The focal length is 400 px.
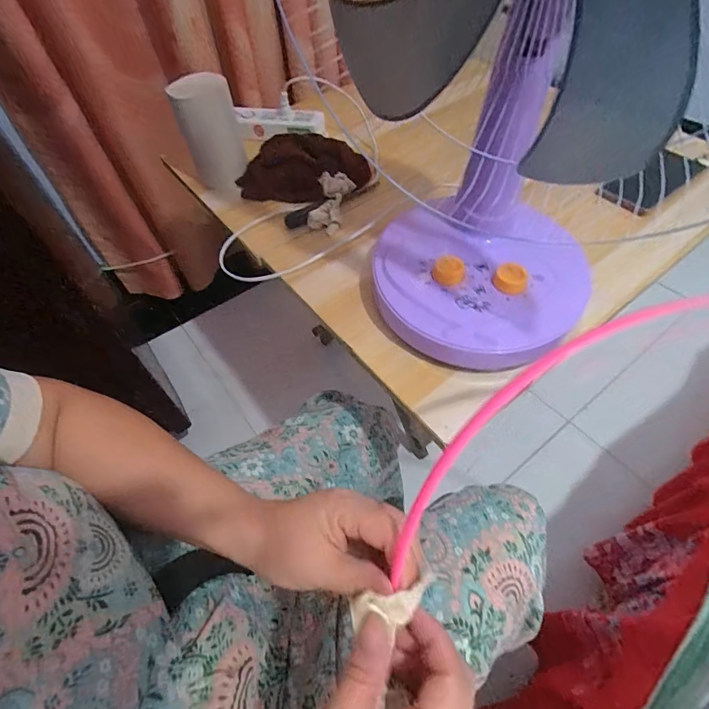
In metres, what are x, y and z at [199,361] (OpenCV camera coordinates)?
(-0.455, 0.020, 1.172)

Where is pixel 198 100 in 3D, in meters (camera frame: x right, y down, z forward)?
(-0.227, -0.370, 0.579)

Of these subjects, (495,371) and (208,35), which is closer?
(495,371)

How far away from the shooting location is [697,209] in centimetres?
54.7

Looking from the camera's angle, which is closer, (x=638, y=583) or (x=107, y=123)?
(x=638, y=583)

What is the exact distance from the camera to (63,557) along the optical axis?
228mm

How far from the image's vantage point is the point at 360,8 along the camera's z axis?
0.305m

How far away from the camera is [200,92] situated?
1.856 ft

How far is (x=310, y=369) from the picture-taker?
3.647 ft

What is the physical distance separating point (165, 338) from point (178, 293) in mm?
140

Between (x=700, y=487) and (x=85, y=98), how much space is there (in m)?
1.273

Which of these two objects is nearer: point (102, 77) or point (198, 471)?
point (198, 471)

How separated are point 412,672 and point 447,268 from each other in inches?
13.19

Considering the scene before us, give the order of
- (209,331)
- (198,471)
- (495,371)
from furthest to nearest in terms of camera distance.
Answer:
(209,331) → (495,371) → (198,471)

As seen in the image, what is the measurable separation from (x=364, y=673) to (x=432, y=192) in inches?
21.06

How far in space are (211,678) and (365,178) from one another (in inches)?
23.58

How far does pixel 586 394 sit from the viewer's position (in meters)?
0.961

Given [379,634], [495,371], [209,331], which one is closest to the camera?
[379,634]

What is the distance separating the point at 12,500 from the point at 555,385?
98.8 centimetres

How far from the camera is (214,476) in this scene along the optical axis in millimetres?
301

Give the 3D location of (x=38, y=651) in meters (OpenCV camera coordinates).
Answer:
(-0.157, 0.148, 0.198)

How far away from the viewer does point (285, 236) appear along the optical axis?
54.4 centimetres

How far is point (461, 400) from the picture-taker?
15.46 inches
